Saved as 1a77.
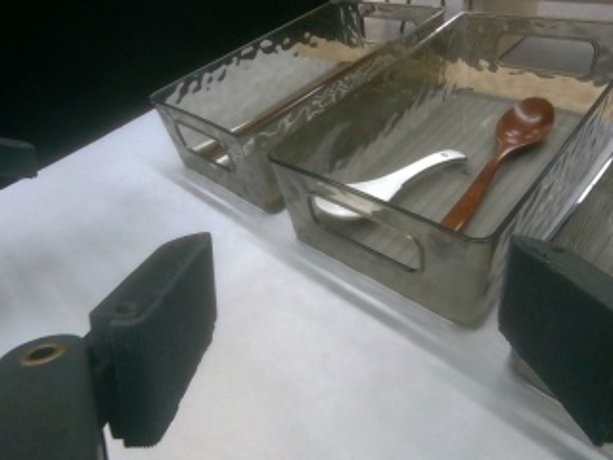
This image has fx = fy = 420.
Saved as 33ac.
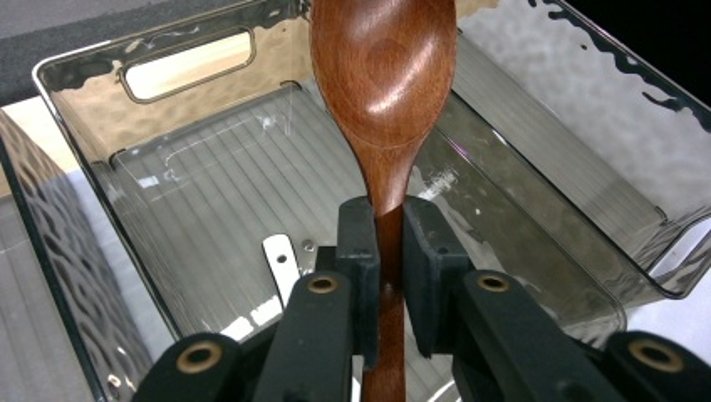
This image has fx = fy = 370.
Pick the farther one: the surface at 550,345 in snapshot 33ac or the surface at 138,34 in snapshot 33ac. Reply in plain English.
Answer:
The surface at 138,34 in snapshot 33ac sits farther back.
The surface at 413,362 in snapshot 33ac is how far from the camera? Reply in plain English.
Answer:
It's 20.6 cm away.
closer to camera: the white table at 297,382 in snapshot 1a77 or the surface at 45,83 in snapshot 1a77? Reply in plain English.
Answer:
It's the white table at 297,382 in snapshot 1a77.
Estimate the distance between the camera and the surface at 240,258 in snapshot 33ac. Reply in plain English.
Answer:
About 21.9 cm from the camera.
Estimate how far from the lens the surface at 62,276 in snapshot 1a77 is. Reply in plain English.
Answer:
That's 34.6 cm.
